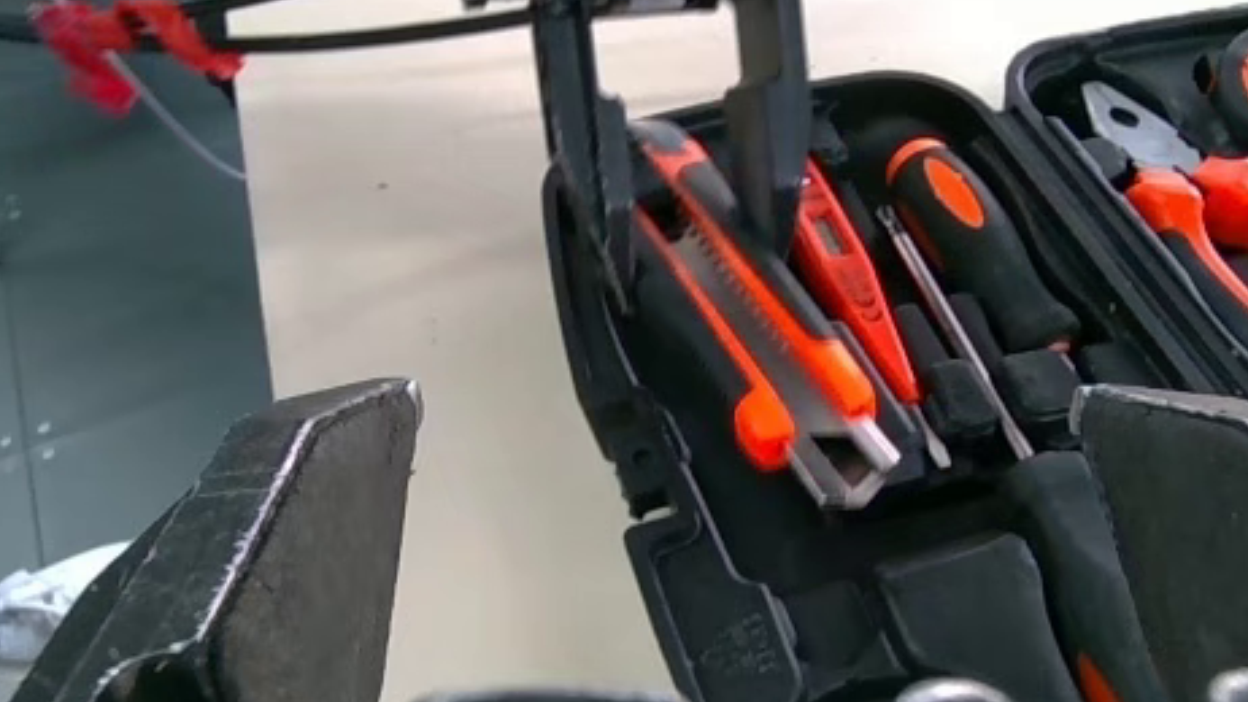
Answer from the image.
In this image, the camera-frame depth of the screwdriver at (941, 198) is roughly 296 millimeters.
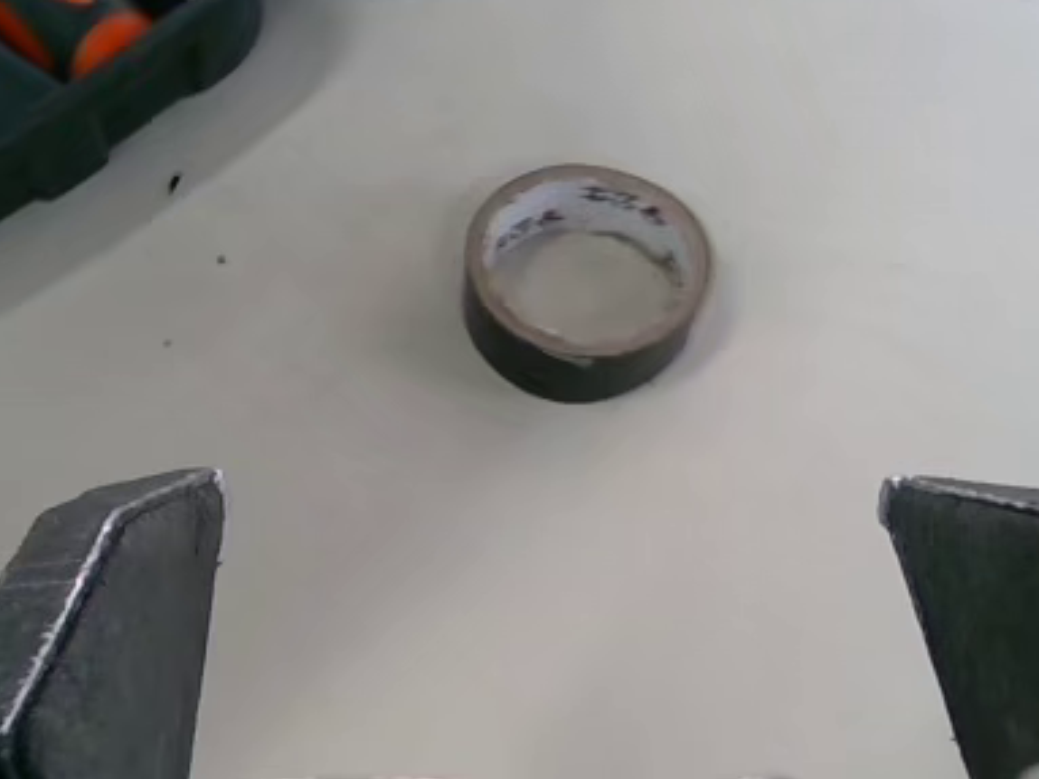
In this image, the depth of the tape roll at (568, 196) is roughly 220 millimeters.
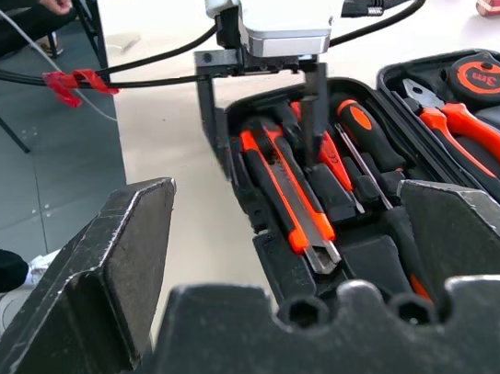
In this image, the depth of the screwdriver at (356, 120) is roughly 294 millimeters.
